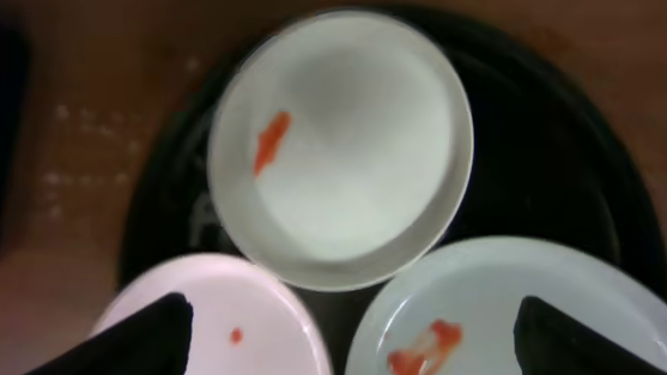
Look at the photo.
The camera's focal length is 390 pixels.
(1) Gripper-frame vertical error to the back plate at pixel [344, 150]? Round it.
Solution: down 3 cm
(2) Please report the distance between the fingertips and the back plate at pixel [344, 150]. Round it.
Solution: 19 cm
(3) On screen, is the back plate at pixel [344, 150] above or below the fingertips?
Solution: above
